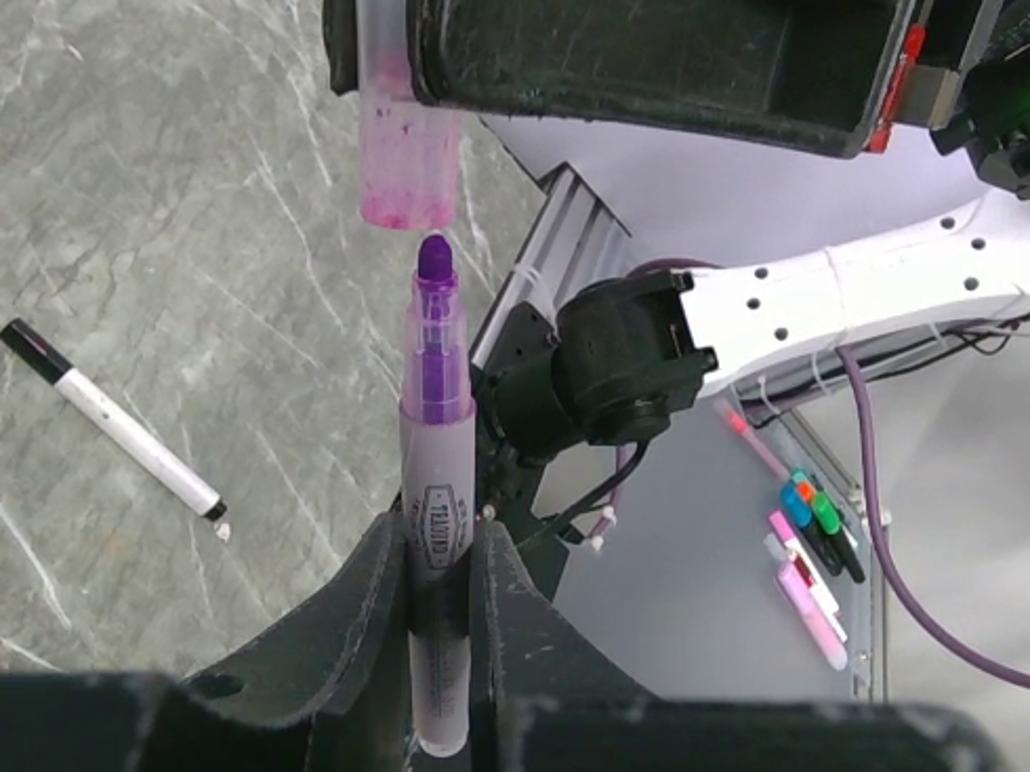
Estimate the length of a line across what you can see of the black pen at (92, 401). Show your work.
True span ~ 13.0 cm
Endpoints: (6, 324), (229, 524)
Span in the image = sqrt((229 - 6)**2 + (524 - 324)**2) = 300 px
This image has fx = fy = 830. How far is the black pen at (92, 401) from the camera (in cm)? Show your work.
Depth = focal length * true span / span in the image = 830 * 13.0 / 300 = 36.0 cm
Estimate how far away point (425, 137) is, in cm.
9.6
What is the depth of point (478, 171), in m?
0.639
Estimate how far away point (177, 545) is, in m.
0.375
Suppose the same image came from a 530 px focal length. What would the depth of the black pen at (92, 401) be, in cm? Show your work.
Depth = focal length * true span / span in the image = 530 * 13.0 / 300 = 23.0 cm
